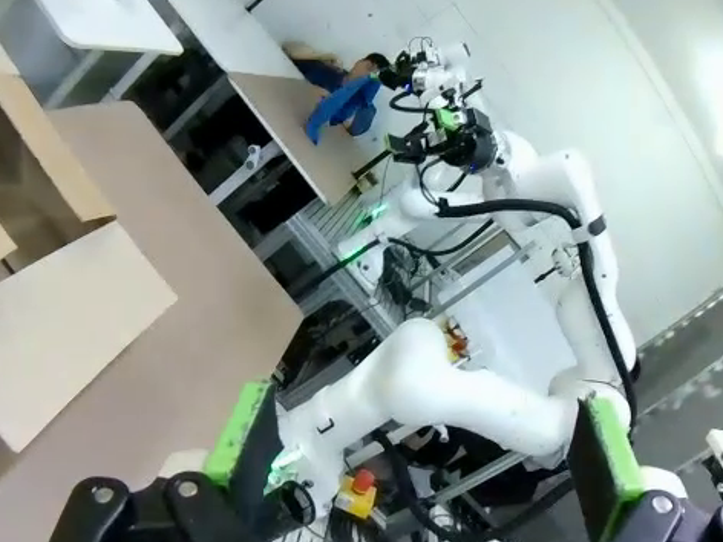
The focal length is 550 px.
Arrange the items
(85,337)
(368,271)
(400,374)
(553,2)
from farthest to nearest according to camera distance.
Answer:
1. (553,2)
2. (368,271)
3. (400,374)
4. (85,337)

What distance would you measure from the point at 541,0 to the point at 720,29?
1.184 metres

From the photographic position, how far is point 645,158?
299.1 cm

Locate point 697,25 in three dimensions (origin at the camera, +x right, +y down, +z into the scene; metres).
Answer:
(1.549, -1.168, 2.073)

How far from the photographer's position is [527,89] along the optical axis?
9.844ft

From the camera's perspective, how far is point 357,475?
1057 millimetres

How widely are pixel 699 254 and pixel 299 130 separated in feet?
8.780

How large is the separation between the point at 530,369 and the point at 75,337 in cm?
186.8

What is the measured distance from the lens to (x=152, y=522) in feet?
0.292

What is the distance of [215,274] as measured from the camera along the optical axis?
1.046 m

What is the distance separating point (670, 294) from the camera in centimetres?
320.7

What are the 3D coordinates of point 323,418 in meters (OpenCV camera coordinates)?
(-0.069, 0.265, 0.968)

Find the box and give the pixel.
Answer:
(3, 241)

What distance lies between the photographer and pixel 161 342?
79.9cm

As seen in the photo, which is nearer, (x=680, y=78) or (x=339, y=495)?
(x=339, y=495)

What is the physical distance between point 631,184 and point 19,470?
3.338 meters

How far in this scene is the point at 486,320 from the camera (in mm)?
2076

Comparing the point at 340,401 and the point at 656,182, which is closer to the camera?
the point at 340,401
